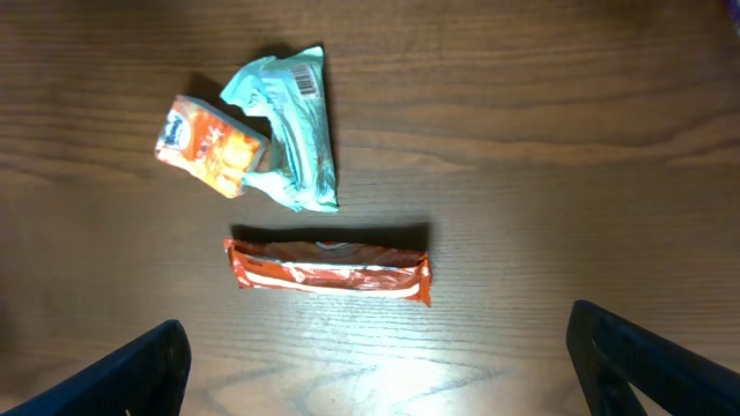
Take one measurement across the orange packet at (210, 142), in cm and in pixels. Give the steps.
Actual size: about 5.3 cm
Edge pixels: (193, 174), (226, 114)
Size in the image = sqrt((226 - 193)^2 + (174 - 114)^2) = 68 px
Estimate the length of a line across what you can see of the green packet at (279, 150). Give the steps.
Actual size: about 10.6 cm
Edge pixels: (270, 57), (285, 205)
Size in the image = sqrt((285 - 270)^2 + (205 - 57)^2) = 149 px
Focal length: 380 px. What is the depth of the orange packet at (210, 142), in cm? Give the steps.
Distance = focal length * actual size / size in the image = 380 * 5.3 / 68 = 29.6 cm
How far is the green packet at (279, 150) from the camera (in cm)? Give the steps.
Distance = focal length * actual size / size in the image = 380 * 10.6 / 149 = 27.0 cm
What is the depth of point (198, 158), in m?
0.28
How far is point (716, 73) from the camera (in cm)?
26.4
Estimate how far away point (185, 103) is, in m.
0.28
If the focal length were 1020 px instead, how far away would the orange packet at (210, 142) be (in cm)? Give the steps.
Distance = focal length * actual size / size in the image = 1020 * 5.3 / 68 = 79.5 cm
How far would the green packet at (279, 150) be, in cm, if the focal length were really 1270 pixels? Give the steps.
Distance = focal length * actual size / size in the image = 1270 * 10.6 / 149 = 90.3 cm
